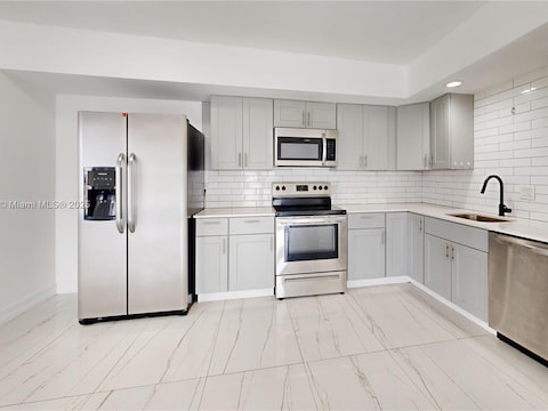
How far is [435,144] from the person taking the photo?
324 cm

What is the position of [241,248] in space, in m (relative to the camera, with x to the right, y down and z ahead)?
(-0.31, 0.44, 3.13)

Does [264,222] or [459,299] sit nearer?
[459,299]

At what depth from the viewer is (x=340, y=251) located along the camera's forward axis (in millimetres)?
3194

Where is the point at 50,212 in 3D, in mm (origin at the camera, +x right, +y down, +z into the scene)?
(-2342, 79, 3518)

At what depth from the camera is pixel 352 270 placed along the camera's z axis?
330 centimetres

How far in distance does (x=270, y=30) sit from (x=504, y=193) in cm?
265

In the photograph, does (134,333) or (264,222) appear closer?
(134,333)

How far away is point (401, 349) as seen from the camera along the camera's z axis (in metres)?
2.05

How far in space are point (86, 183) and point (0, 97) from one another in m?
1.03

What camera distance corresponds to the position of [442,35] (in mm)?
2555

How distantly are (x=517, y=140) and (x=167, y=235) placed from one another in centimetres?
329

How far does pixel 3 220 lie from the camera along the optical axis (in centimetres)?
288

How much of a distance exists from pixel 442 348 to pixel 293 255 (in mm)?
1575

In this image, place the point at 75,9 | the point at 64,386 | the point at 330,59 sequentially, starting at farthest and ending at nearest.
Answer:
the point at 330,59 > the point at 75,9 > the point at 64,386

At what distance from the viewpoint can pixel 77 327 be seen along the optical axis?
273 cm

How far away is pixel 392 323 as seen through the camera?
2.46 metres

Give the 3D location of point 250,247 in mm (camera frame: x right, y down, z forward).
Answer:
(-221, 428, 3145)

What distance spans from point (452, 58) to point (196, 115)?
2.72m

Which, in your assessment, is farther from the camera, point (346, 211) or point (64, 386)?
point (346, 211)

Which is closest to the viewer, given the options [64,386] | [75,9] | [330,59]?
[64,386]

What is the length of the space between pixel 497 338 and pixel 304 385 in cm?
156

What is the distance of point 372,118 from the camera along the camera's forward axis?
3598mm
